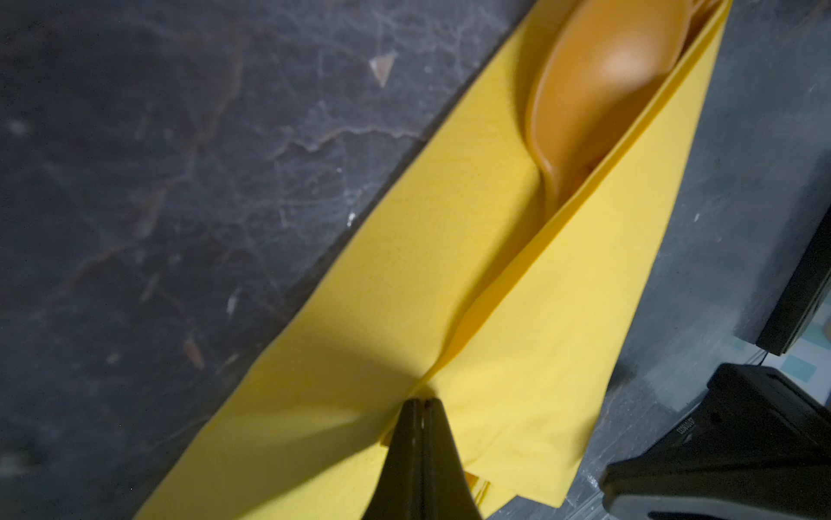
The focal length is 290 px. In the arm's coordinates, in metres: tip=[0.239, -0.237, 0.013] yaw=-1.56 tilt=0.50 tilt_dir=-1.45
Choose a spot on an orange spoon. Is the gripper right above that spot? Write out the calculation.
Orange spoon: at (616, 51)
Where the gripper would land: (411, 407)
Error right in the image ≈ 0.049 m
Error up in the image ≈ 0.097 m
Image right, in the arm's axes = (cos(yaw), sin(yaw)) = (cos(-1.56), sin(-1.56)) = (0.011, -1.000)
Image up, in the arm's axes = (-sin(yaw), cos(yaw)) = (1.000, 0.011)
Move = error right × image right + error up × image up = 0.049 × (0.011, -1.000) + 0.097 × (1.000, 0.011) = (0.098, -0.048) m
Target = tip + move = (0.239, -0.237) + (0.098, -0.048) = (0.337, -0.285) m
Distance to move = √(0.098² + (-0.048)²) = 0.109 m
Lined up (within 0.02 m)? 0.109 ≥ 0.02, so no
